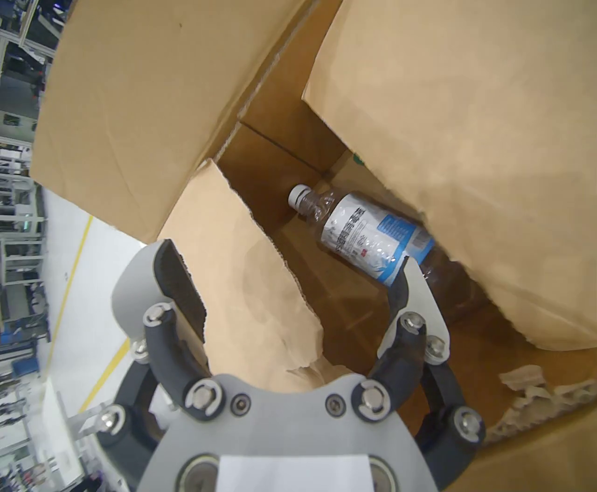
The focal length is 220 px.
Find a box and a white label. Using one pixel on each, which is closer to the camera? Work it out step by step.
Box: pixel (187, 137), depth ≈ 16.3 cm
White label: pixel (364, 233), depth ≈ 20.4 cm
Compare the depths: 16.3 < 20.4
Closer to the camera: box
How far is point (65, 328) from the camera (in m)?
2.970
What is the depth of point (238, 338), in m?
0.160
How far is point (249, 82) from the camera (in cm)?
14.7
